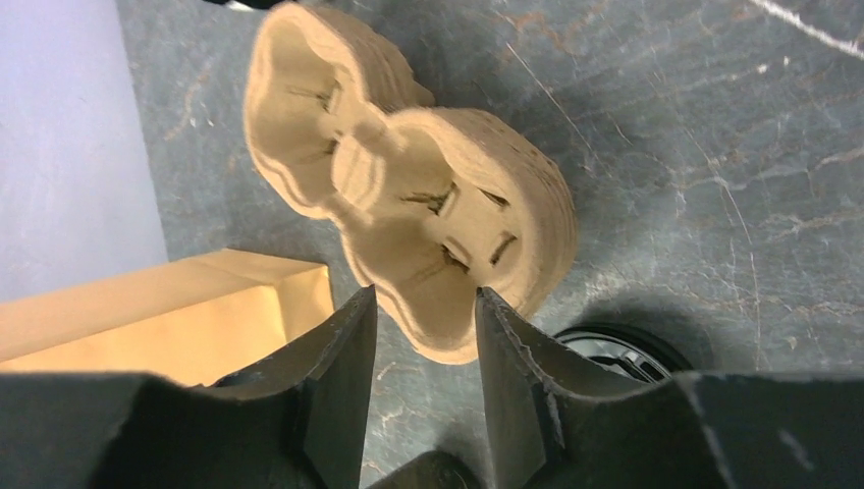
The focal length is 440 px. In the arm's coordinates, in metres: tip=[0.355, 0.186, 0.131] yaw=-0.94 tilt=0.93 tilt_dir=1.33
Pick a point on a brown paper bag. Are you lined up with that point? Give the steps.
Brown paper bag: at (184, 320)
Spot straight below the gripper: (502, 266)
Offset right in the picture ≈ -0.223 m
Offset up in the picture ≈ -0.069 m
Picture right, in the arm's axes = (cos(yaw), sin(yaw)) = (cos(-0.94), sin(-0.94)) = (0.590, -0.808)
Picture up, in the arm's axes = (-sin(yaw), cos(yaw)) = (0.808, 0.590)
Move = offset right × picture right + offset up × picture up = -0.223 × (0.590, -0.808) + (-0.069) × (0.808, 0.590) = (-0.187, 0.139) m
New position = tip + move = (0.355, 0.186) + (-0.187, 0.139) = (0.168, 0.325) m
Length of the move = √((-0.187)² + 0.139²) = 0.233 m
Lined up (within 0.02 m)? 0.233 ≥ 0.02, so no
